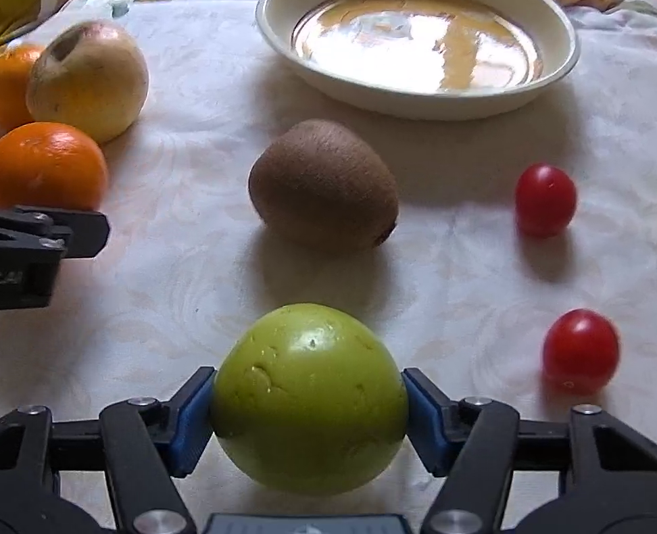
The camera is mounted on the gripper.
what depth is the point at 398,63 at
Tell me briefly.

I'd estimate 0.276 m.

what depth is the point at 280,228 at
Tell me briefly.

I'd estimate 0.198 m.

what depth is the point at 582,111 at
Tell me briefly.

I'd estimate 0.260 m.

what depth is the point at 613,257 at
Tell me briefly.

I'd estimate 0.202 m.

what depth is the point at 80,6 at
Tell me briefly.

I'd estimate 0.676 m.

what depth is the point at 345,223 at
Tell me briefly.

I'd estimate 0.185 m.

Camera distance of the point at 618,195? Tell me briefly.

The depth is 0.223 m.

